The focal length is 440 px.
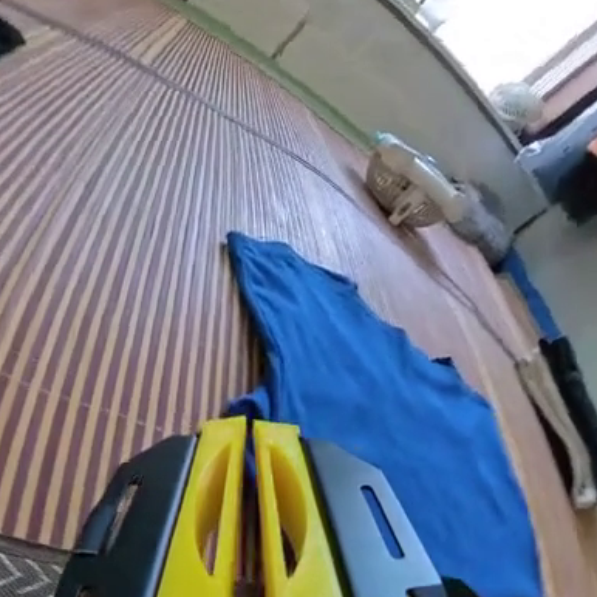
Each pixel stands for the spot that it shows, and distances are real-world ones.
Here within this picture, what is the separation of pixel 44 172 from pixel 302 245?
657 millimetres

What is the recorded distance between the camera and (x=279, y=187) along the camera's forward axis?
1319mm

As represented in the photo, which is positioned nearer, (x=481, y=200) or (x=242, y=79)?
(x=242, y=79)

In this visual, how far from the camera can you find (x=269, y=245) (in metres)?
0.986

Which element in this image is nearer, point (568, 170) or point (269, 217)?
point (269, 217)

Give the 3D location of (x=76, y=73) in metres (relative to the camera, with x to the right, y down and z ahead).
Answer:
(-0.529, -0.612, 0.980)

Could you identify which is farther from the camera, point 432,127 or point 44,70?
point 432,127

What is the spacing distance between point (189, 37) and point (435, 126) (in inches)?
83.24

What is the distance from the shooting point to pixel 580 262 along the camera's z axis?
11.659ft

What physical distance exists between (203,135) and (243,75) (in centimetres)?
113.6

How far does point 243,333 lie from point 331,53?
2.906 metres

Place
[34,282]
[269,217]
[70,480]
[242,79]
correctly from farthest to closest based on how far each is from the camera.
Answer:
1. [242,79]
2. [269,217]
3. [34,282]
4. [70,480]

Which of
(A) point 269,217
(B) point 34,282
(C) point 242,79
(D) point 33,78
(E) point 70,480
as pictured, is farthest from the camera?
(C) point 242,79

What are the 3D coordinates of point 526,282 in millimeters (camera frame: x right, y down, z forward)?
(2039, -241, 3715)

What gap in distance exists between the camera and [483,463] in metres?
1.015

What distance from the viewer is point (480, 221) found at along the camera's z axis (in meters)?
3.329

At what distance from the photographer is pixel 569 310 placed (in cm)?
350.0

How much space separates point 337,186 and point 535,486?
1403 mm

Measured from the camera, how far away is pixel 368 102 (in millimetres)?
3231

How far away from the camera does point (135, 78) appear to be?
3.913ft

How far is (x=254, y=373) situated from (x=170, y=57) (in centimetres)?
142.9

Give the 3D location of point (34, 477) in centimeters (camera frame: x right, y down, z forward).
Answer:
(-26.1, 16.4, 34.9)

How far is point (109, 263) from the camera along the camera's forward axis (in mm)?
621
